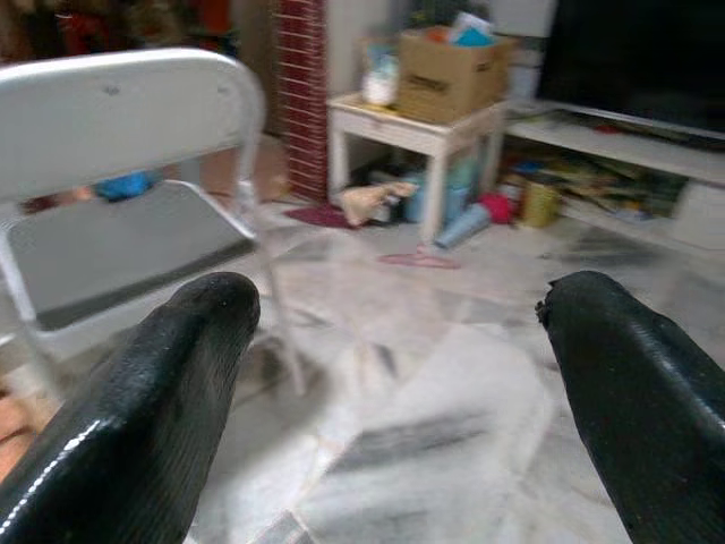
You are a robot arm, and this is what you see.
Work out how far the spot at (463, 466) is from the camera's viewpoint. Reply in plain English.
The spot at (463, 466) lies at roughly 88.5 centimeters from the camera.
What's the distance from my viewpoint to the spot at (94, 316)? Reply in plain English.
Along the camera's viewing axis, the spot at (94, 316) is 67.7 centimeters out.
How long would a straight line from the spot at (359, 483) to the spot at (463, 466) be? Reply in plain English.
The distance of the spot at (359, 483) from the spot at (463, 466) is about 20.5 centimeters.
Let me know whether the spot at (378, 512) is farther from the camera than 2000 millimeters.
no
